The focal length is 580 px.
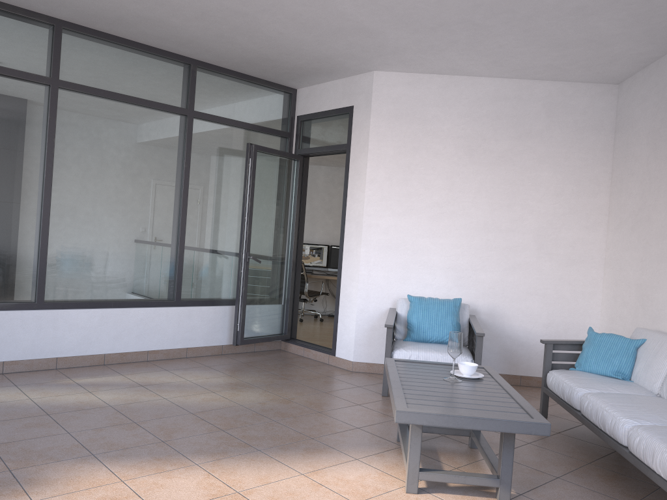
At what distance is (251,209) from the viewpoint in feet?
18.8

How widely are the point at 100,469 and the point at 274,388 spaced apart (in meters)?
1.95

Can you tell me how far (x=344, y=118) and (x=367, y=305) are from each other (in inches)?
74.8

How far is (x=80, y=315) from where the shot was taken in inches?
195

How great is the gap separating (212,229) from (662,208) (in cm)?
401

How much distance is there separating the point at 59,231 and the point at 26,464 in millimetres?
2434

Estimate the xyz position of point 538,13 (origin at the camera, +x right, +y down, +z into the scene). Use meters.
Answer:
(1.41, -1.62, 3.96)

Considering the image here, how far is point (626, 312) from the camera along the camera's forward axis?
4.92 meters

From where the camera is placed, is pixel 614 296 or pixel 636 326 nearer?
pixel 636 326

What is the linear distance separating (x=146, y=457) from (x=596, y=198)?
4.48m

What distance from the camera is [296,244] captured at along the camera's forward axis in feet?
20.7

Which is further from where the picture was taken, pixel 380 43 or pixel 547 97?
pixel 547 97

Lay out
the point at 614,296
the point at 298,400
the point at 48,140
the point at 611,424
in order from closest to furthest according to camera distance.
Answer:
the point at 611,424 → the point at 298,400 → the point at 48,140 → the point at 614,296

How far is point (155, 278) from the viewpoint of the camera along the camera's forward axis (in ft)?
17.9

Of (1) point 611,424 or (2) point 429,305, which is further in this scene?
(2) point 429,305

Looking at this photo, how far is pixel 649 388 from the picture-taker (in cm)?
381

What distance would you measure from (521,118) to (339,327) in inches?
104

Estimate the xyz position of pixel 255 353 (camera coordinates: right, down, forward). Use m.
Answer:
(-0.83, 1.09, 6.12)

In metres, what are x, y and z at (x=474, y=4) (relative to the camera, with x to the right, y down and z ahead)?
(0.95, -1.66, 3.89)

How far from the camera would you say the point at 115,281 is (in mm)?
5205

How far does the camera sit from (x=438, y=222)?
5512mm

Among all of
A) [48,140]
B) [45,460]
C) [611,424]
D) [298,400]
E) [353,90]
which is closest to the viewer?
[45,460]

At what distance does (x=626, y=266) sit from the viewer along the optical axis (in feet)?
16.3
